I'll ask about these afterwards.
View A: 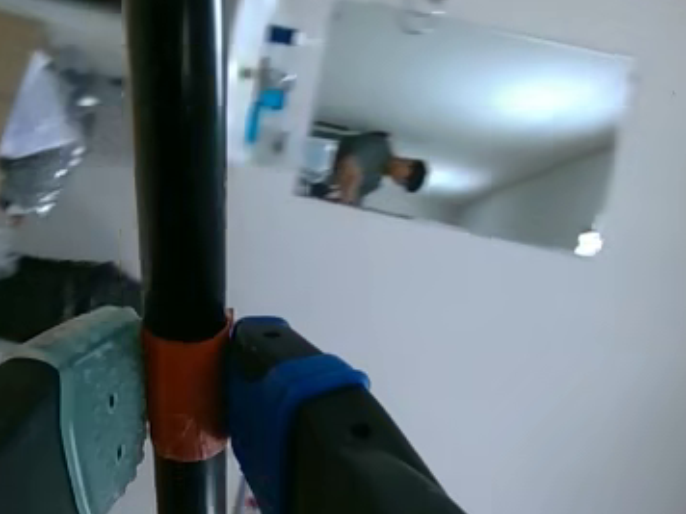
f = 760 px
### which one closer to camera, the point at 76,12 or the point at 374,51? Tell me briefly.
The point at 76,12 is closest.

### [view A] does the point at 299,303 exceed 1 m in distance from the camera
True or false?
True.

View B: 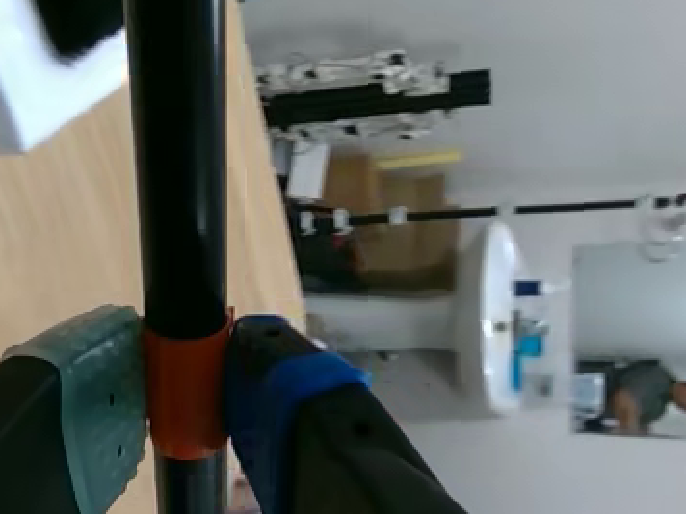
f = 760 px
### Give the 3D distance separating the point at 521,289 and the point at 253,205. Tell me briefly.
I'd say 1.96 m.

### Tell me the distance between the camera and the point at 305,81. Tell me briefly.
Roughly 1.93 m from the viewpoint.

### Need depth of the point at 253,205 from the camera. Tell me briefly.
That's 0.63 m.

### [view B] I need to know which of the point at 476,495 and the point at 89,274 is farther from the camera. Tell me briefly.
The point at 476,495 is farther.

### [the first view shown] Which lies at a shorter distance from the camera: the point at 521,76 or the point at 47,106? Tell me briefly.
The point at 47,106 is in front.

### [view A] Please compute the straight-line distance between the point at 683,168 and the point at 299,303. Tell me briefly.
I'd say 1.22 m.

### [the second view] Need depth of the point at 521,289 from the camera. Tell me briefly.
I'd say 2.47 m.

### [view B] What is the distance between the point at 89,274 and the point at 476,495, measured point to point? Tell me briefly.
2.19 m or so.

